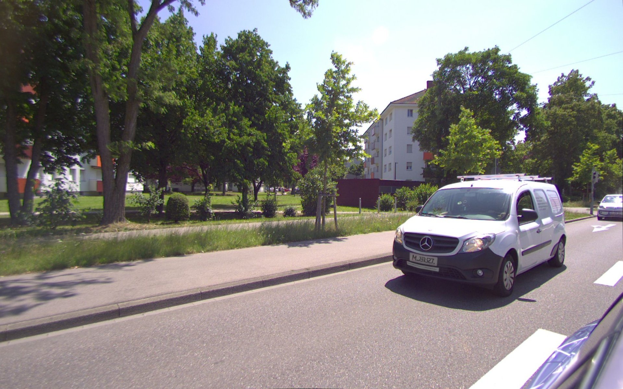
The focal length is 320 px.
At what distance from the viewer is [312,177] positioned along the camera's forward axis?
57.0 ft

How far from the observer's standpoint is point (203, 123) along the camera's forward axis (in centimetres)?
1390

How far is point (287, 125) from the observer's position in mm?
18312

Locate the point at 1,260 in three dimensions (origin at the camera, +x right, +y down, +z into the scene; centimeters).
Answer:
(-512, 112, 538)

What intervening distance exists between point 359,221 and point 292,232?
308 centimetres

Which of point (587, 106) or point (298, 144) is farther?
point (587, 106)

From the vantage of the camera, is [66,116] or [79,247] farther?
[66,116]

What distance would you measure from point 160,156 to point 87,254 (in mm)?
11274

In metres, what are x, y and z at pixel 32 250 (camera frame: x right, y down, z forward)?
(-5.19, 1.09, 6.08)

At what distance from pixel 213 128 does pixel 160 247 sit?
8620 millimetres

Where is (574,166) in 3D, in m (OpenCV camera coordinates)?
(33.25, -2.86, 40.04)

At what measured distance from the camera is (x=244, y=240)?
794cm

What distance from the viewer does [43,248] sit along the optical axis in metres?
6.41

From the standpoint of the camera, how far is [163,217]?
38.7ft

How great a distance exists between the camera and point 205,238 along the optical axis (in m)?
8.03

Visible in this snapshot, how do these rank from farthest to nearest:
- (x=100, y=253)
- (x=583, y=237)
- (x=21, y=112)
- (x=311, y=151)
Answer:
(x=21, y=112) → (x=583, y=237) → (x=311, y=151) → (x=100, y=253)

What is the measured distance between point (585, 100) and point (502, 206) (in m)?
54.3

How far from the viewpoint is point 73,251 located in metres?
6.05

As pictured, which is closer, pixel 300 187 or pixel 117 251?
pixel 117 251

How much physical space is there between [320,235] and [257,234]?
74.6 inches

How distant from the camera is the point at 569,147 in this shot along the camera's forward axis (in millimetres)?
41713

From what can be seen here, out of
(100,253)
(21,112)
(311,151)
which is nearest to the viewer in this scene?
(100,253)

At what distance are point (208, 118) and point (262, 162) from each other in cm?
375
